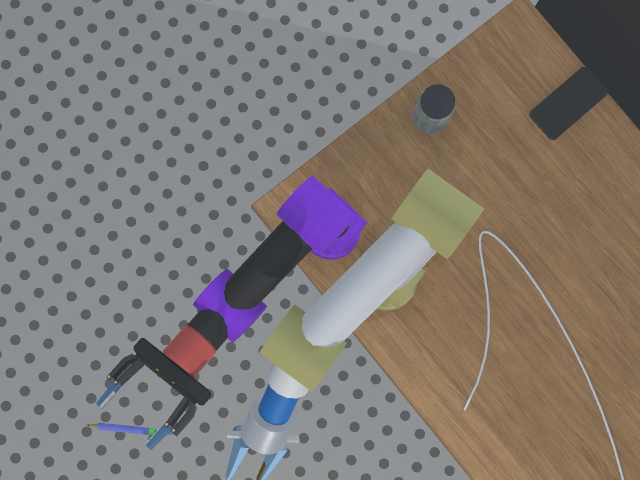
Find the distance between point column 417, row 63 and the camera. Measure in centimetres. 342 cm
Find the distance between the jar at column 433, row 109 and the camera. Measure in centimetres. 237 cm
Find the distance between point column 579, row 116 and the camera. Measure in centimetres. 249 cm
